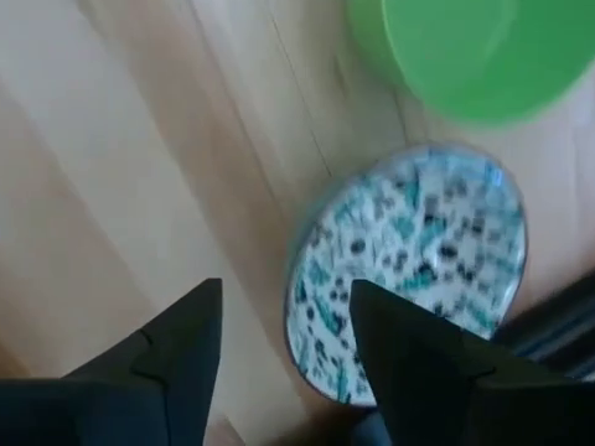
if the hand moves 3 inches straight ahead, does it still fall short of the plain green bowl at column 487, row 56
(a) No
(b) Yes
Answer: b
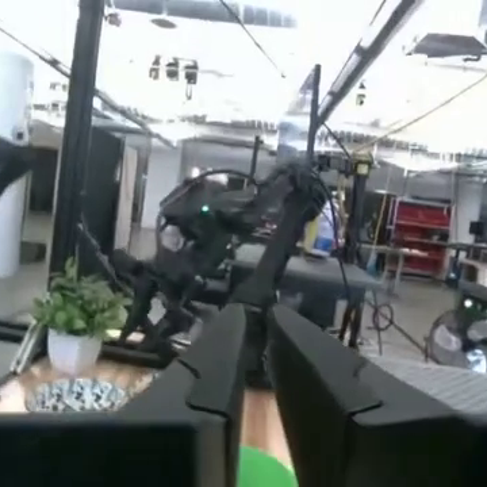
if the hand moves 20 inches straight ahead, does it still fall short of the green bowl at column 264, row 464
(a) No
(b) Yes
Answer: a
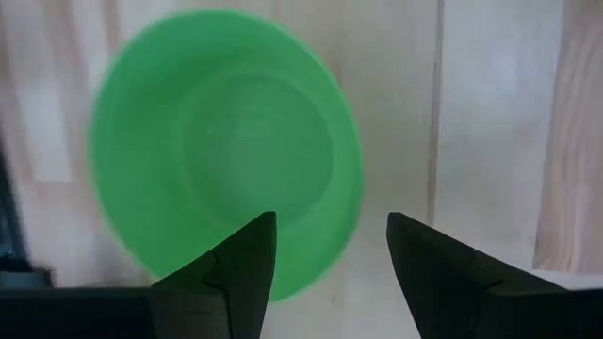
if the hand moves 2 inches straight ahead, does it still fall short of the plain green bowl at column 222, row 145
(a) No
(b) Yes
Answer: b
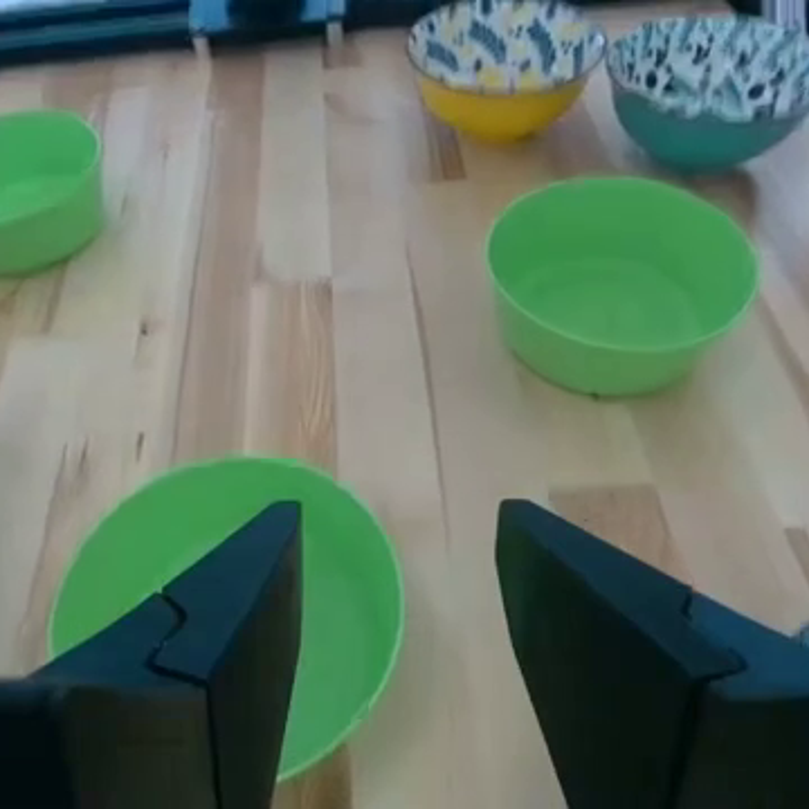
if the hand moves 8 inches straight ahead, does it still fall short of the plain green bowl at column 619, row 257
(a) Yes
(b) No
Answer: a
